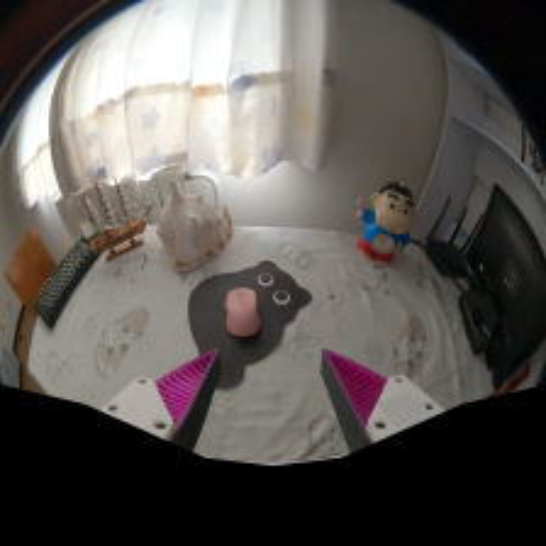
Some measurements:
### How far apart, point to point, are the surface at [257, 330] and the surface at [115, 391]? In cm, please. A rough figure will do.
32 centimetres

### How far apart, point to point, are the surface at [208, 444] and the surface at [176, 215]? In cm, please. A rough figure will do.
46 centimetres

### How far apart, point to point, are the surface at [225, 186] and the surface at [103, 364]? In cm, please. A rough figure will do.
72 centimetres

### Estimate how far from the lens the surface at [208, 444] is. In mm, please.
250 millimetres

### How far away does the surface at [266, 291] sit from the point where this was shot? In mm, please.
468 millimetres

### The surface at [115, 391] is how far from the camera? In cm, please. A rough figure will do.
27 centimetres

